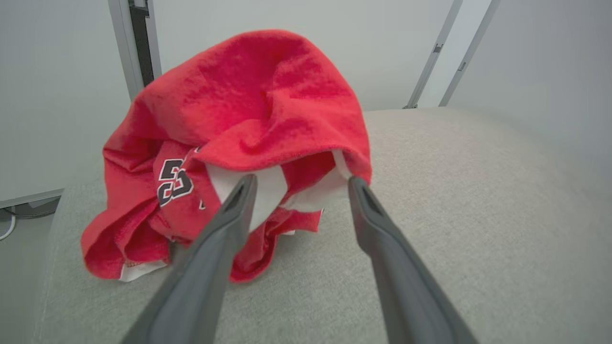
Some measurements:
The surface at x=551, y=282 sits 22.4 centimetres from the camera.
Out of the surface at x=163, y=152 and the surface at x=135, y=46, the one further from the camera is the surface at x=135, y=46.
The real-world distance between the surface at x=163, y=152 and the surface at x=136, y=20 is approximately 47.8 centimetres.
